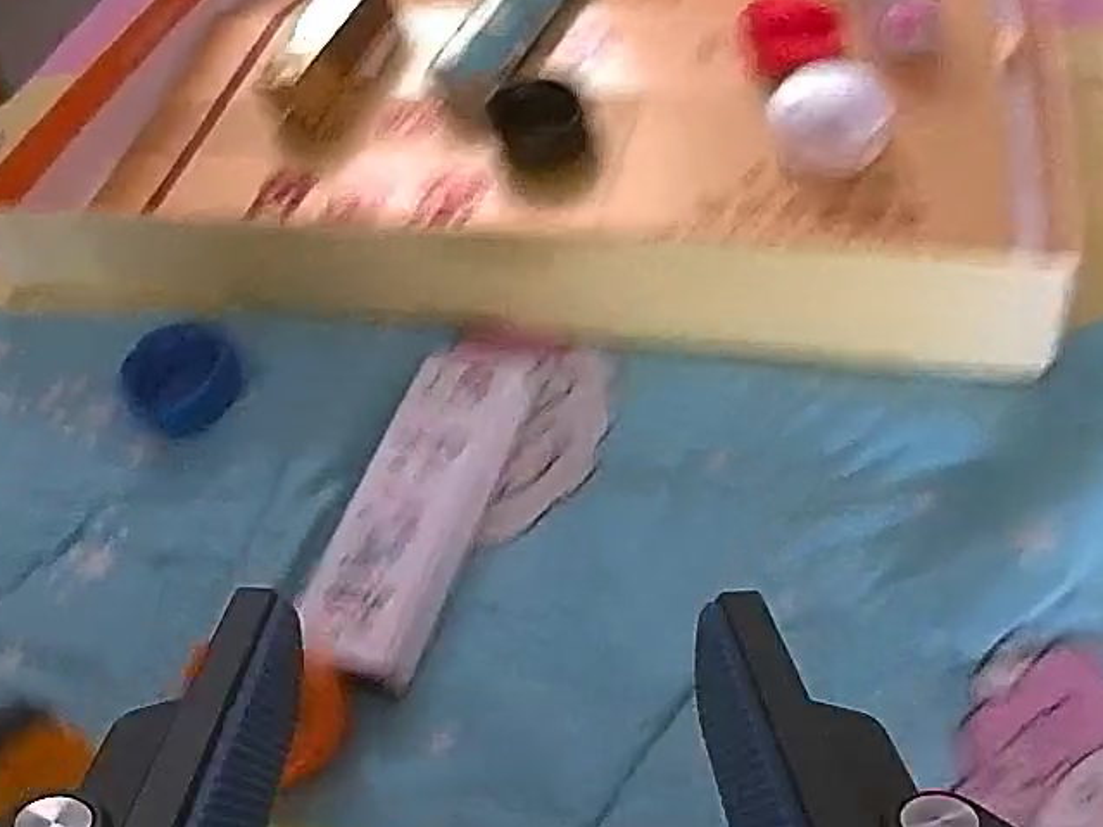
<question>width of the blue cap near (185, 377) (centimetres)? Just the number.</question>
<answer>3.0</answer>
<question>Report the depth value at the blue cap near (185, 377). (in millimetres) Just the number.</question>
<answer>259</answer>
